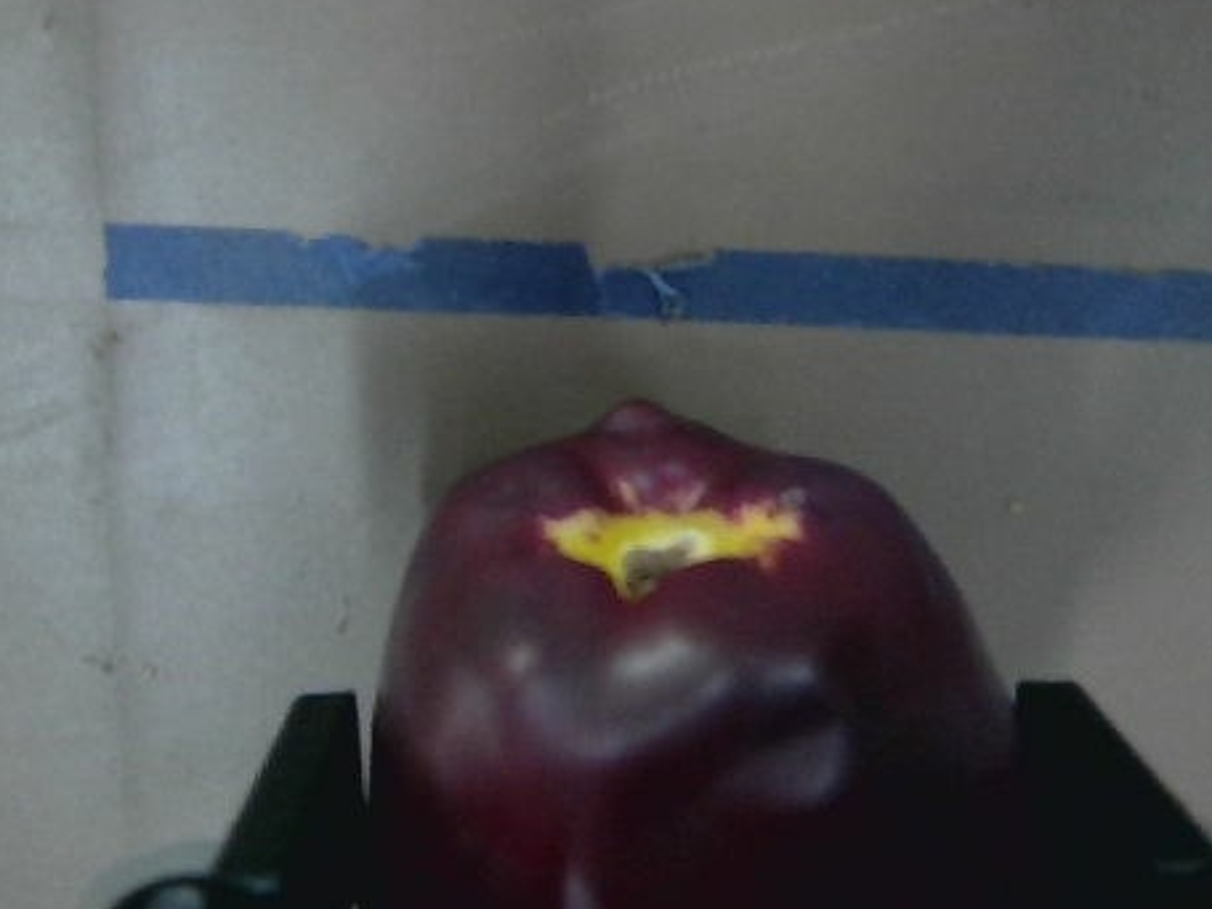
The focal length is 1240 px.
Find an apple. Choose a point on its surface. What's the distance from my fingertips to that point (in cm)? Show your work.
Where the fingertips would meet: pixel (681, 729), depth ≈ 16.0 cm
Apple: pixel (687, 689), depth ≈ 12.8 cm
Ahead = object depth - fingertip depth = 12.8 - 16.0 = -3.2 cm
Right of the fingertips ≈ -0.2 cm
Down from the fingertips ≈ -1.6 cm
Distance = sqrt(ahead^2 + right^2 + down^2) = sqrt((-3.2)^2 + (-0.2)^2 + (-1.6)^2) = 3.6 cm
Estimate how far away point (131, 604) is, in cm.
16.8
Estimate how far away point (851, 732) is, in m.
0.130
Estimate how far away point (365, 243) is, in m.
0.153
